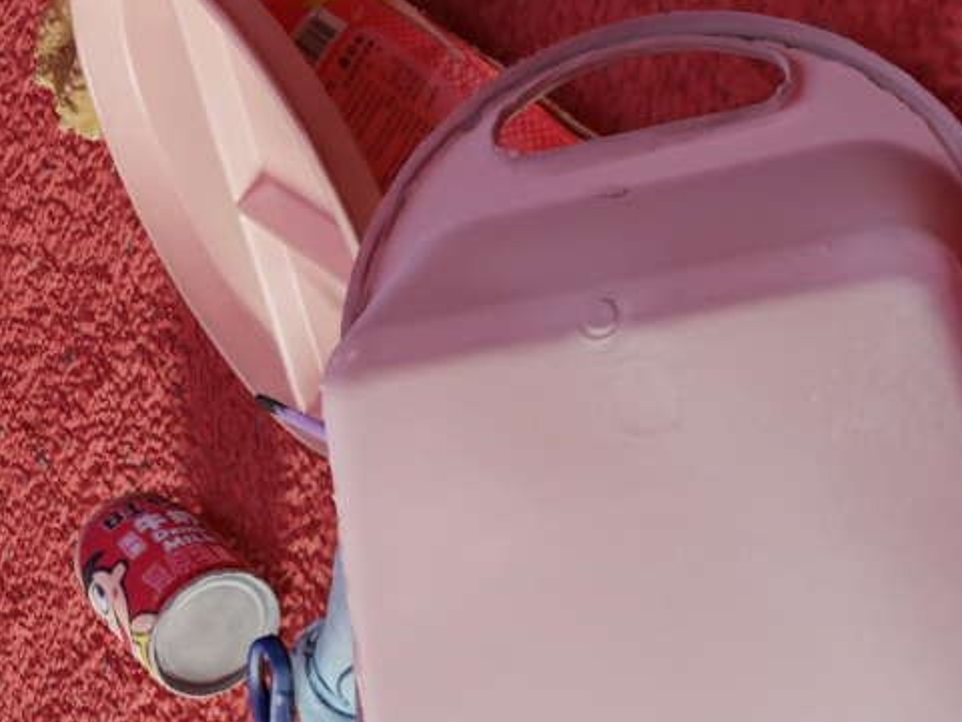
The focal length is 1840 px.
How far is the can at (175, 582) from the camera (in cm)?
85.8
